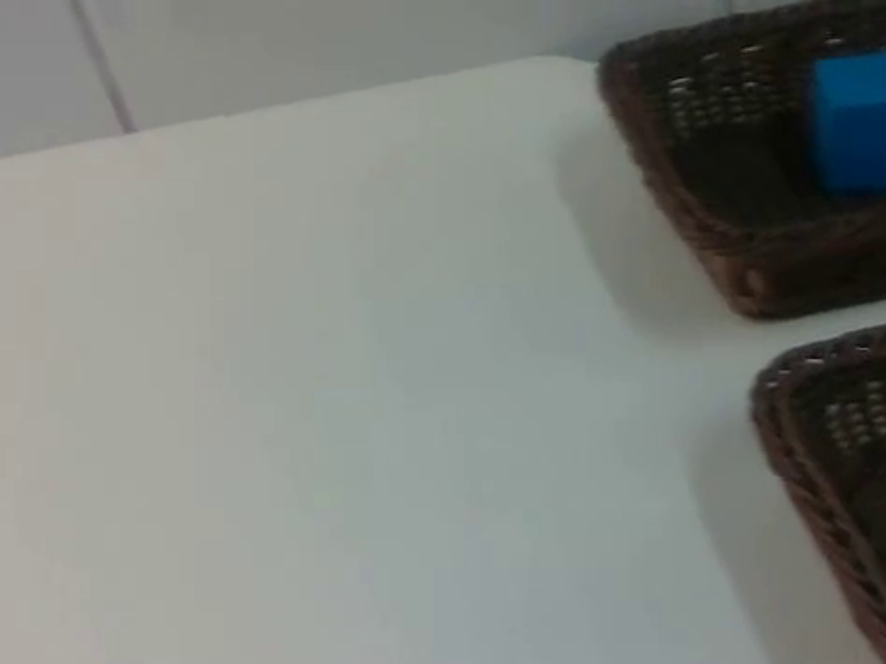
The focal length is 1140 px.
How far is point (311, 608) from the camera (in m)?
0.480
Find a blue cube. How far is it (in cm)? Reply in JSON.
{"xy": [871, 101], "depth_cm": 57.1}
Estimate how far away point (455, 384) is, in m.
0.561
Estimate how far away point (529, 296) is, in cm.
60.0
